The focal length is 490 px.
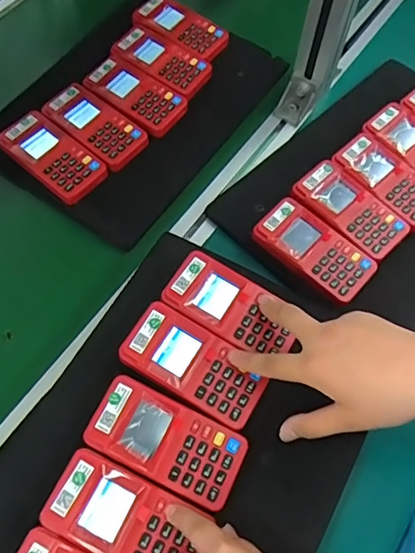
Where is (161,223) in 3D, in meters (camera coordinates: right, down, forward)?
(-0.058, -0.067, 0.622)

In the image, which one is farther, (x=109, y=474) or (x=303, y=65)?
(x=303, y=65)

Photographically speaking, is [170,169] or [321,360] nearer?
[321,360]

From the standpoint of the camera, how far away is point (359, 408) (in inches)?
13.64

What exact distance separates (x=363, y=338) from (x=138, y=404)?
0.182 metres

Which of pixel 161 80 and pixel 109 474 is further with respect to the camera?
pixel 161 80

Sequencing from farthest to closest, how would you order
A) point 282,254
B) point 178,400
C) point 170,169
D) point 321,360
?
point 170,169
point 282,254
point 178,400
point 321,360

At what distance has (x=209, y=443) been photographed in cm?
39.1

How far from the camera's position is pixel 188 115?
0.610 meters

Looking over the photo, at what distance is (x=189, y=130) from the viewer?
609 millimetres

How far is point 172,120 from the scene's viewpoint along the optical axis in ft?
1.942

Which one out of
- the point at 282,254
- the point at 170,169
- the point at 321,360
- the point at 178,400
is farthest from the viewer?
the point at 170,169

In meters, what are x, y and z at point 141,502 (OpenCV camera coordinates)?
(-0.050, 0.171, 0.368)

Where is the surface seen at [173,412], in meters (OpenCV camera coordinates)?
(-0.028, 0.111, 0.398)

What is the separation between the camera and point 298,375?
0.366m

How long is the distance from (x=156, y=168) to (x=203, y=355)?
0.262 meters

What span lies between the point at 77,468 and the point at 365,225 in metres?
0.364

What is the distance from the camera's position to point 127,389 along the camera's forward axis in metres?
0.398

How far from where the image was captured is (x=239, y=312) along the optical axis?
1.441 ft

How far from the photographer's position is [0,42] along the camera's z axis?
0.784 m

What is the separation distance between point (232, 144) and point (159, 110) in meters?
0.100

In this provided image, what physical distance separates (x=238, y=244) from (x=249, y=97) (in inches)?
8.35

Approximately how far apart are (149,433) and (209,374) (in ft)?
0.225
